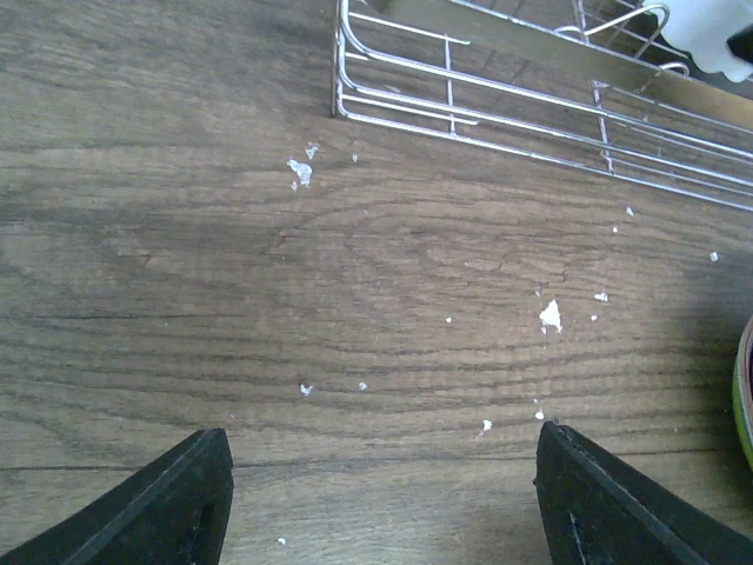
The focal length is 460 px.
The axial distance from the jaws to the rack at (515, 108) is 0.263 meters.
Centering the tool tip on the rack at (515, 108) calls for a sideways translation of 0.091 meters right.
Viewed through the wrist-mounted camera, the rack at (515, 108) is displaced vertically from the gripper's boresight by 0.050 meters up.
